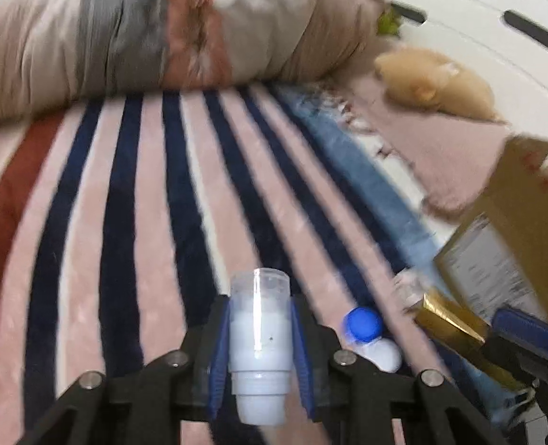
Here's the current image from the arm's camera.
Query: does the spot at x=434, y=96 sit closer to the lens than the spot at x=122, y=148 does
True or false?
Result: False.
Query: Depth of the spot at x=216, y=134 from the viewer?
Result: 0.396m.
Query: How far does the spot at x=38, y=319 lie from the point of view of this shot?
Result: 0.165m.
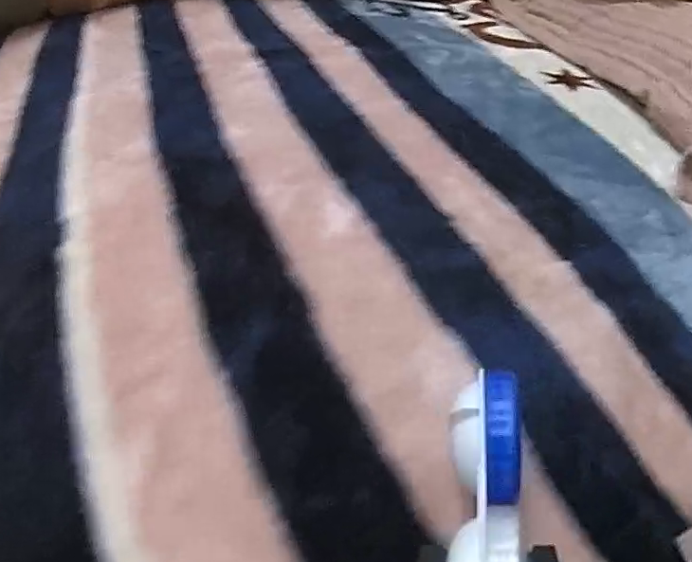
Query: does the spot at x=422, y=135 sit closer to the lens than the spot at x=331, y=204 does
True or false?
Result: False.
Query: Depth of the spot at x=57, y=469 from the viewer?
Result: 0.124m.
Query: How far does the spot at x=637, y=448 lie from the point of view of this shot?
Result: 0.144m.
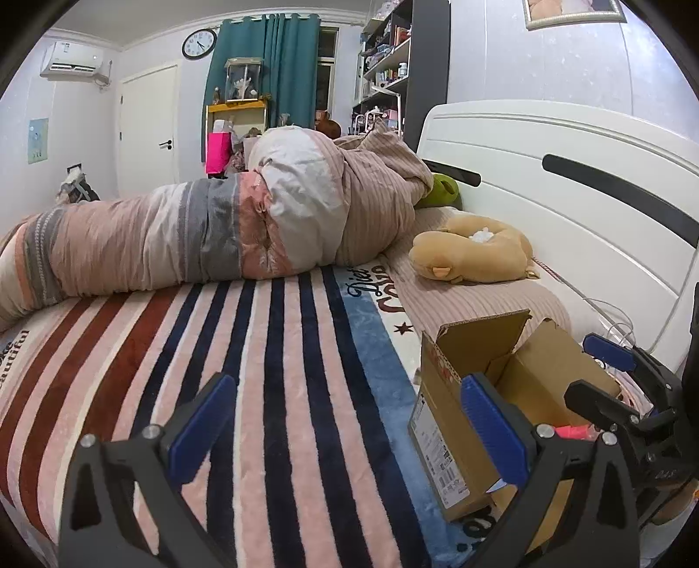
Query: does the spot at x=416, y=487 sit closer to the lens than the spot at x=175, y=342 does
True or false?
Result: True.
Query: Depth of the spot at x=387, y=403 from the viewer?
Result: 0.361m.
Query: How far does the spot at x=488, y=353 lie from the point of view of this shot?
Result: 0.282m.
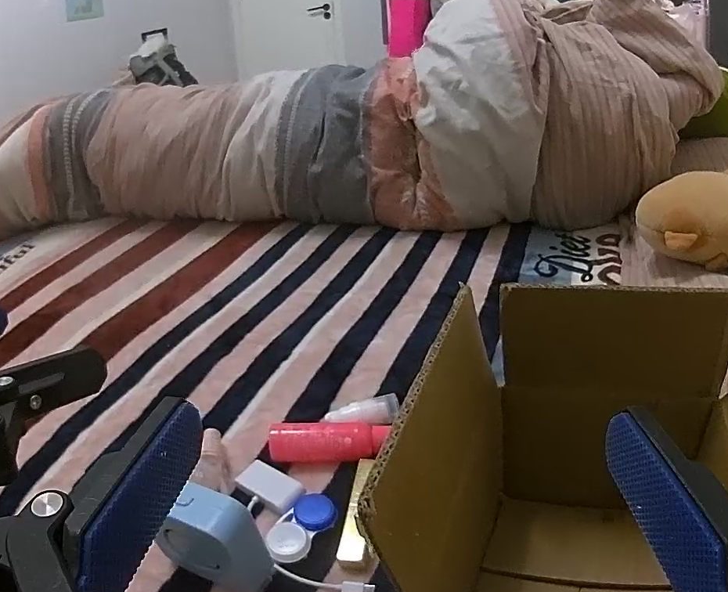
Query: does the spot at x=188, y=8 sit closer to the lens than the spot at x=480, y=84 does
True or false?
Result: False.
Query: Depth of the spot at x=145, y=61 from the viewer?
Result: 2.202m.
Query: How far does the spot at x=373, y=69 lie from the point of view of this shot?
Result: 0.715m.
